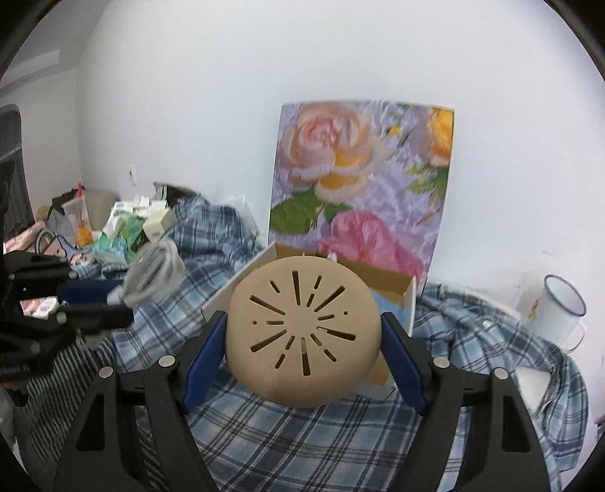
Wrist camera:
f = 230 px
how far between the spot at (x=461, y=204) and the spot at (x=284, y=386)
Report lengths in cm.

37.2

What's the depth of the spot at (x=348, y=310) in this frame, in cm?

10.7

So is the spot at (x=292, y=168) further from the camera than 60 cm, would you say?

No.

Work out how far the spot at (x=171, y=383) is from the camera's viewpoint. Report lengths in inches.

2.5

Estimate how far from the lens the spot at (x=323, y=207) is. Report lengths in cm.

37.6

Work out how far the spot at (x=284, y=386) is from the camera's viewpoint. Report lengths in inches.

3.4

